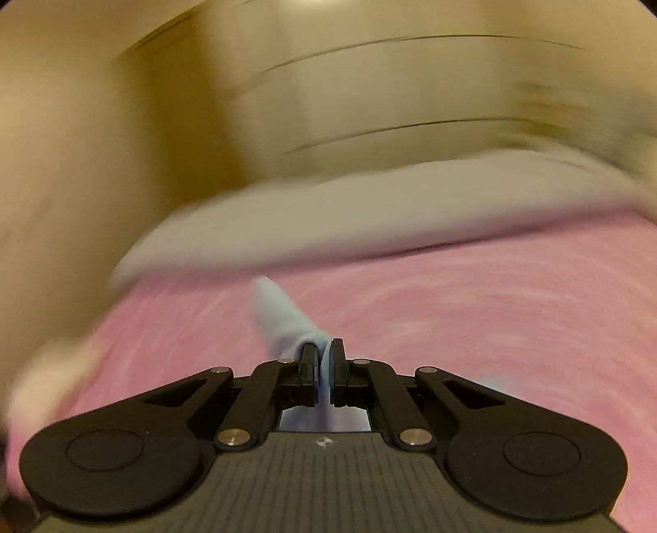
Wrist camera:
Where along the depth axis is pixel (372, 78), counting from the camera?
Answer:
~168.2 centimeters
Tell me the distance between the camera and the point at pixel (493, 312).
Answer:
~53.6 centimeters
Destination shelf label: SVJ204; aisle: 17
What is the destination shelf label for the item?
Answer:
Shelf label SVJ204
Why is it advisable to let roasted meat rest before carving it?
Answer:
Resting allows the juices to redistribute, so the meat remains moist when it is carved.
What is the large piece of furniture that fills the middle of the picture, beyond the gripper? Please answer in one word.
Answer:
Bed
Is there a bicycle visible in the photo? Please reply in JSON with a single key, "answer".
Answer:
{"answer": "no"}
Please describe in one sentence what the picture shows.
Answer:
A black two-fingered gripper holds a piece of pale blue fabric in front of a blurred bed with a pink cover and a long white roll of bedding.
